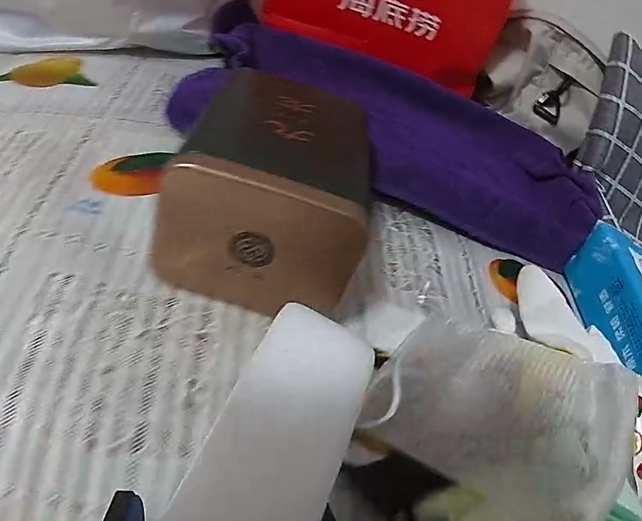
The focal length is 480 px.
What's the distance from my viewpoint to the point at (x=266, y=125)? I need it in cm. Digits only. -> 20.1
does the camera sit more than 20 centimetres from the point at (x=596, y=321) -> yes
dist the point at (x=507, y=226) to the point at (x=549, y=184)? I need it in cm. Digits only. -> 16.8
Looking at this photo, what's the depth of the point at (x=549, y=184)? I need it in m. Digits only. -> 0.439
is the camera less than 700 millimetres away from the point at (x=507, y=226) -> yes
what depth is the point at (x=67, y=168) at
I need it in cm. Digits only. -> 23.8
